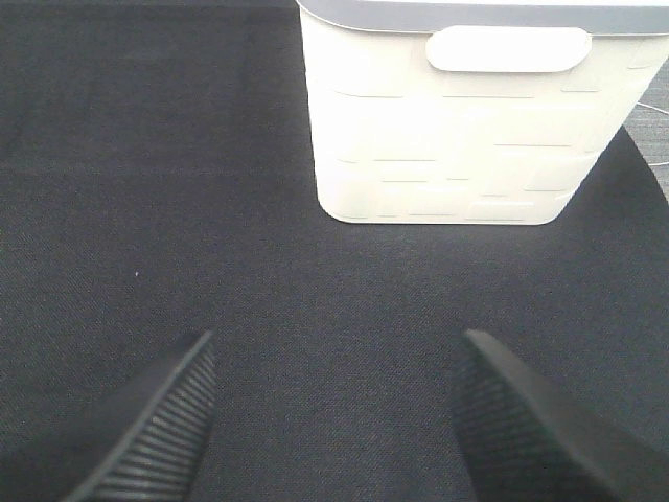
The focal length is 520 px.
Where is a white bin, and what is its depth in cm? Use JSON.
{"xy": [470, 126], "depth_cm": 35.5}
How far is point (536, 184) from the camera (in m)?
0.41
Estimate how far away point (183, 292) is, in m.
0.41
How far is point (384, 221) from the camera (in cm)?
44.6
